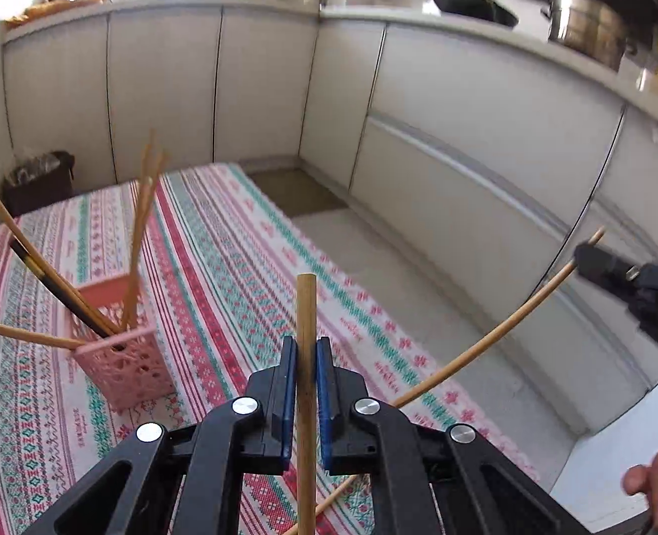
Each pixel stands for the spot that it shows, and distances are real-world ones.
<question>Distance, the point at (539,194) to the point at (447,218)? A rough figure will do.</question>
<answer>289 mm</answer>
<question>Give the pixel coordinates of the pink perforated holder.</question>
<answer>(122,359)</answer>
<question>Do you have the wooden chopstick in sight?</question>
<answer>Yes</answer>
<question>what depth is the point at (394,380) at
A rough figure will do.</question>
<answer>291 mm</answer>
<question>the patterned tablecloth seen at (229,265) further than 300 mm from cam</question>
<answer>Yes</answer>
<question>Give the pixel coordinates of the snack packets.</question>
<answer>Not found</answer>
